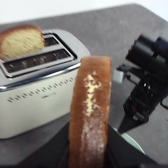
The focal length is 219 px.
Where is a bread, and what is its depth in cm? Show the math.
Pixel: (90, 122)
Edges: (69, 123), (107, 127)
Apparent size = sqrt((107 - 69)**2 + (127 - 123)**2) = 38 px
Real size ~ 1.6 cm
Distance from the camera = focal length * real size / apparent size = 219 * 1.6 / 38 = 9.2 cm
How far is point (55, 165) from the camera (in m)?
0.079
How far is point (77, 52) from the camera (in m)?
0.495
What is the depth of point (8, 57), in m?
0.452
